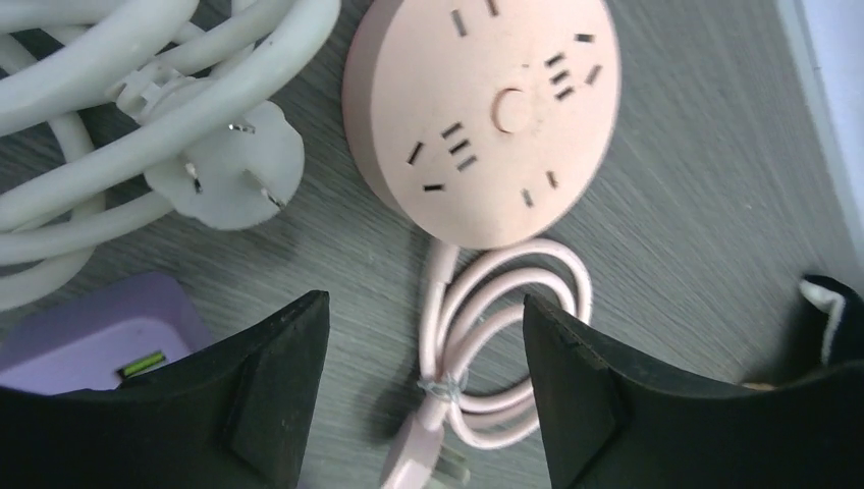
The white plug at pixel 229,182 closer than 20 centimeters to the fingertips? Write 1 for yes and 0 for no.

1

How far forward until the jaws are level with the pink adapter, in centimeters?

4.4

do i go right to grab the pink adapter? Write 1 for yes and 0 for no.

1

